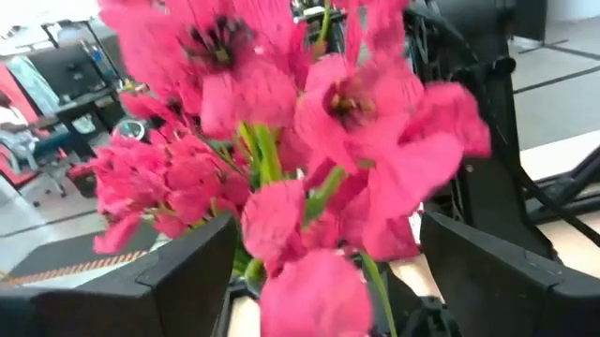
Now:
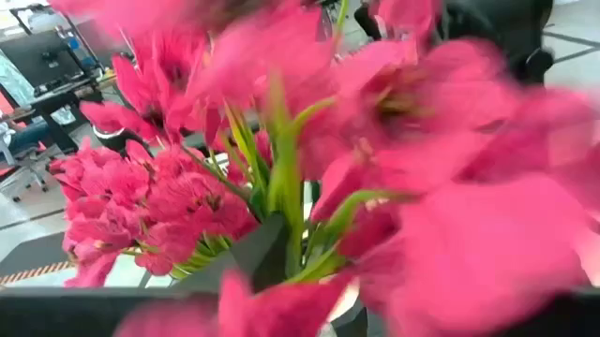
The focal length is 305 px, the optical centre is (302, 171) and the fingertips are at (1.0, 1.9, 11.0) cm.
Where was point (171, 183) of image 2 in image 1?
[187, 159]
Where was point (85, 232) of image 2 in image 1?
[117, 194]
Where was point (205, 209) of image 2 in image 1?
[215, 181]
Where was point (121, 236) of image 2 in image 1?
[147, 194]
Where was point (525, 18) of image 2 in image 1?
[490, 29]
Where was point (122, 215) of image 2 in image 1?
[148, 178]
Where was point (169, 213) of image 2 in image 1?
[185, 183]
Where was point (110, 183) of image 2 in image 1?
[136, 160]
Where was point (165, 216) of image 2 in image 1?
[182, 185]
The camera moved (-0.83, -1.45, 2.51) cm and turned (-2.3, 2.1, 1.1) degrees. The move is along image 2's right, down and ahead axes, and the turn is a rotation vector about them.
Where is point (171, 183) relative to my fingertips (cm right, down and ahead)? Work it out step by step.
In image 1: (187, 159)
Lens distortion: small
With the camera's turn undone = (187, 159) rotated by (2.3, -2.1, -1.1) degrees = (173, 149)
Parallax in y = 149 - 183 = -34 px
Pixels from centre = 149 - 171 = -22 px
Depth = (focal length * move down - pixels from centre * move ahead) / parallax = (305 * (-1.45) - (-22) * 2.51) / (-34) = (-442.25 - (-55.22)) / (-34) = -387.03 / (-34) = 11.4 cm
Right of the camera = (x - centre x) * depth / focal length = (171 - 302) * 11.4 / 305 = -4.9 cm
Down from the camera = (y - centre y) * depth / focal length = (183 - 171) * 11.4 / 305 = 0.4 cm
From the fingertips = (right, down, depth) - fingertips = (-4.9, 0.4, 11.4) - (1.0, 1.9, 11.0) = (-5.9, -1.5, 0.4) cm
Would the fingertips close on that exact spot? no
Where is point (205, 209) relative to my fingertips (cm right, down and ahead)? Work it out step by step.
In image 1: (215, 181)
Lens distortion: small
With the camera's turn undone = (215, 181) rotated by (2.3, -2.1, -1.1) degrees = (203, 171)
Parallax in y = 171 - 209 = -38 px
Pixels from centre = 171 - 171 = 0 px
Depth = (focal length * move down - pixels from centre * move ahead) / parallax = (305 * (-1.45) - 0 * 2.51) / (-38) = (-442.25 - 0) / (-38) = -442.25 / (-38) = 11.6 cm
Right of the camera = (x - centre x) * depth / focal length = (205 - 302) * 11.6 / 305 = -3.7 cm
Down from the camera = (y - centre y) * depth / focal length = (209 - 171) * 11.6 / 305 = 1.4 cm
From the fingertips = (right, down, depth) - fingertips = (-3.7, 1.4, 11.6) - (1.0, 1.9, 11.0) = (-4.7, -0.5, 0.6) cm
Would the fingertips close on that exact spot? maybe
